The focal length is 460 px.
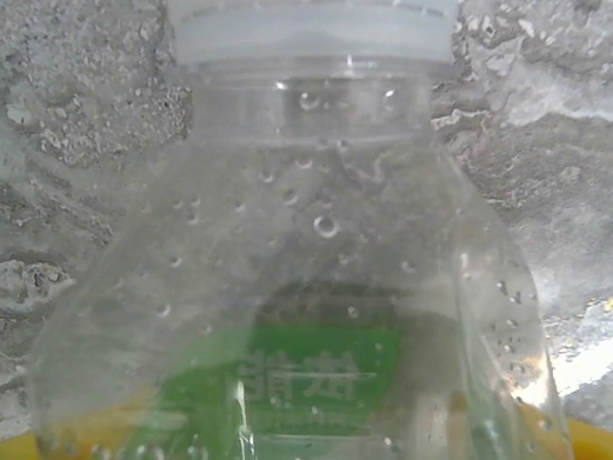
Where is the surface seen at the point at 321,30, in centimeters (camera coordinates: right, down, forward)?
(0.3, -3.4, 8.0)

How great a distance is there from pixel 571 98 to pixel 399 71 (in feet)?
0.11

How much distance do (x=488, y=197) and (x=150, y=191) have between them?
68 millimetres

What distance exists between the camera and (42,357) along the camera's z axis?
0.10 meters

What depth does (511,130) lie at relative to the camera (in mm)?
87

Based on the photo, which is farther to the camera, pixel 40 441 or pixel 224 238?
pixel 224 238

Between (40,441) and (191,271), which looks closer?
(40,441)

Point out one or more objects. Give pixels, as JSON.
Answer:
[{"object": "clear green-labelled bottle", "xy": [308, 314]}]

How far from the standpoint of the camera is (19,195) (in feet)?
0.32

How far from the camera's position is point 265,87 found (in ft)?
0.28

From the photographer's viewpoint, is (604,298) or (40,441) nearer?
(40,441)

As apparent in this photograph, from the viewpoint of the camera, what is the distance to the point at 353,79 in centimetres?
8.5

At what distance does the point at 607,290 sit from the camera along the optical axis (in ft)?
0.30

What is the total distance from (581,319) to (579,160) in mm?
33

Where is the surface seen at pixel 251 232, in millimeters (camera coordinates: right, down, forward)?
(-11, 1, 94)

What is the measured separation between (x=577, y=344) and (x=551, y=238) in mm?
25

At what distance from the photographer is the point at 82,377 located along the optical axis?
0.323 feet

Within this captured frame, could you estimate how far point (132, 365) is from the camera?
9.5 centimetres
